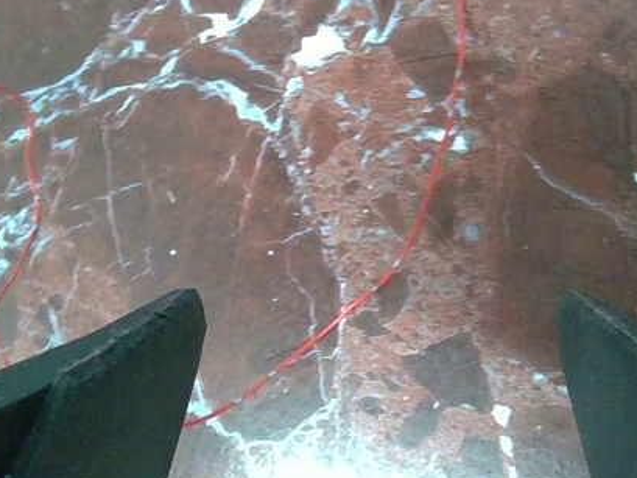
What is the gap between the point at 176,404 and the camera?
0.13 metres

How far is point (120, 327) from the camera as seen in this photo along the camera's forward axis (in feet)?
0.39

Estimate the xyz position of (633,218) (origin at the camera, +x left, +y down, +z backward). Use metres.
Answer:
(-0.093, -0.006, -0.171)

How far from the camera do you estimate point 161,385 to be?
12.5 centimetres

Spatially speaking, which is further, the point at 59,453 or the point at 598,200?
the point at 598,200

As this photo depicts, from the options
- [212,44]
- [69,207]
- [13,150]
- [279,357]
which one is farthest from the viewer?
[13,150]

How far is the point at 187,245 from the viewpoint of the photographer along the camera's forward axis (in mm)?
257

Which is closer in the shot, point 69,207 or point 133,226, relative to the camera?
point 133,226

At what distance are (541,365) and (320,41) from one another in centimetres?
14.2

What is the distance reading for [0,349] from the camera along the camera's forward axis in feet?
1.02

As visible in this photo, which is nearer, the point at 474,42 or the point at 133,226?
the point at 474,42

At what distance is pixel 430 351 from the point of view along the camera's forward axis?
0.20 meters

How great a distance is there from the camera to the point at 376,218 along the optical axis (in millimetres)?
214

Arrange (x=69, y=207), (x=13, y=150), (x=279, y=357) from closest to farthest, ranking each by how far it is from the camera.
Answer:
(x=279, y=357) < (x=69, y=207) < (x=13, y=150)

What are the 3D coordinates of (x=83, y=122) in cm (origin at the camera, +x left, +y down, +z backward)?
(10.9, -5.5, -29.6)

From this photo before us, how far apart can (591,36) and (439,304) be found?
0.321 ft

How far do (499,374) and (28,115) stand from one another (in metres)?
0.26

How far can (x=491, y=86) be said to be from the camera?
197 millimetres

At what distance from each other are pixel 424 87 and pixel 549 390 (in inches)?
4.25

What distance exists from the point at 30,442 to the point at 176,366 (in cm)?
5.3

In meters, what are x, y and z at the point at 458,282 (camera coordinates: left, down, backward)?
(-0.046, 0.014, -0.197)

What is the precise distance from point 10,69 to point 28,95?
2.3 centimetres

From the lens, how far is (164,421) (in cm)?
12.7
